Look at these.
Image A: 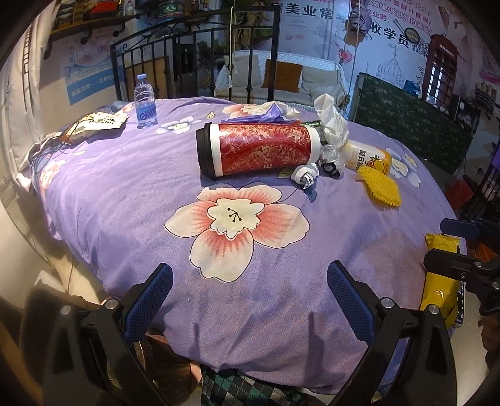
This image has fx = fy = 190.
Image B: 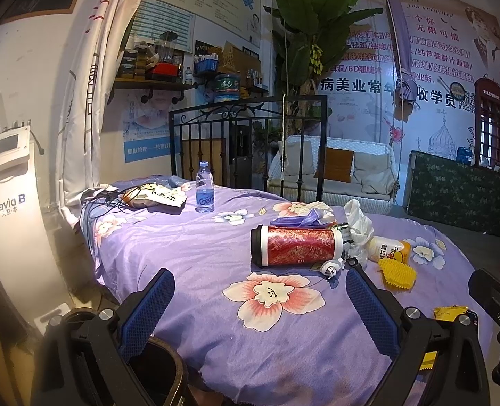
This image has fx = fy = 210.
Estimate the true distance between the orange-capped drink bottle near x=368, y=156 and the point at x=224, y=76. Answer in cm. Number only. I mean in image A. 165.6
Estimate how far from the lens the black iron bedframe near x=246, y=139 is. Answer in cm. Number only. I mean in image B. 198.9
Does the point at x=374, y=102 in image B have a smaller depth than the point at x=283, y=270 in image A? no
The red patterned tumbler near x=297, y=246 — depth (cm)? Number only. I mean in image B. 38.6
